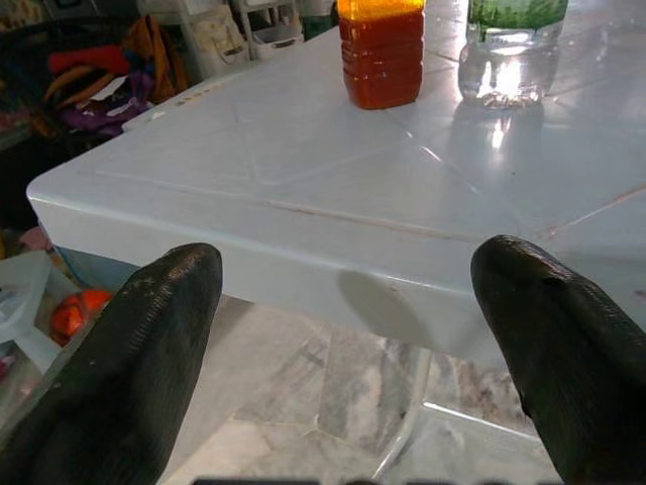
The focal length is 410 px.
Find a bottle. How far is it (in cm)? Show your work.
Location: (382, 30)
Opposite edges: (342, 54), (422, 54)
Size in the image = 422 - 342 = 80 px
True size ≈ 5.8 cm
Distance from the camera = focal length · true size / size in the image = 410 · 5.8 / 80 = 29.7 cm
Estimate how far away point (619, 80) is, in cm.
30.1
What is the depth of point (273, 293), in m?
0.205
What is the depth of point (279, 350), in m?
1.058
